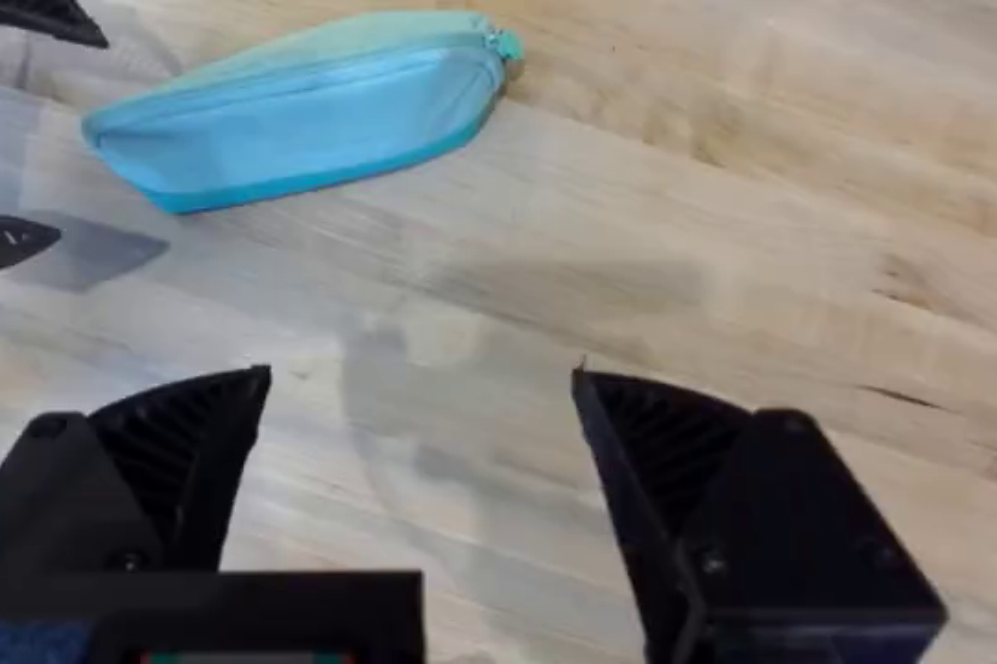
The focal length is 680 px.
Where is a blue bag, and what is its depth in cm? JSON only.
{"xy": [362, 94], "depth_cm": 34.8}
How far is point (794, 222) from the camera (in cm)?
43.3
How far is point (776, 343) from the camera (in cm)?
43.6
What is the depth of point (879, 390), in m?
0.44
